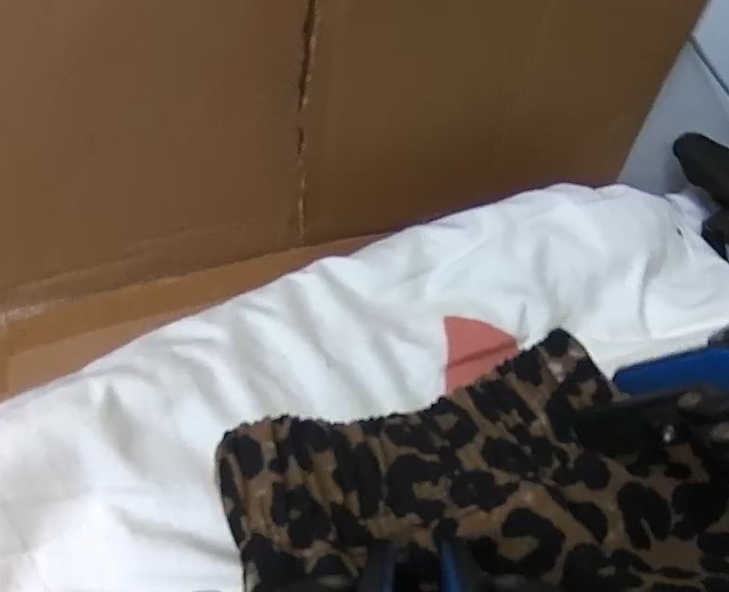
Is the camera more than 20 inches away from the spot at (x=565, y=242)? Answer yes or no. Answer: No
Of the two, the spot at (x=1, y=567) and the spot at (x=33, y=18), which one is farther back? Answer: The spot at (x=33, y=18)
How much distance separates the camera from the spot at (x=363, y=403)? Spell it out. Answer: Nine inches
What's the depth of the spot at (x=524, y=109) in this frame? Spell it out. Answer: Thirteen inches
Roughly how much farther back than the spot at (x=361, y=410) is the spot at (x=568, y=195)? Spell it out. Answer: Three inches
How far would I have to move to get from the spot at (x=565, y=242) to the spot at (x=361, y=410) in a straight line? Spell it out. Answer: Six inches
The spot at (x=33, y=18) and the spot at (x=1, y=567): distance? Spell it out. Answer: Nine inches
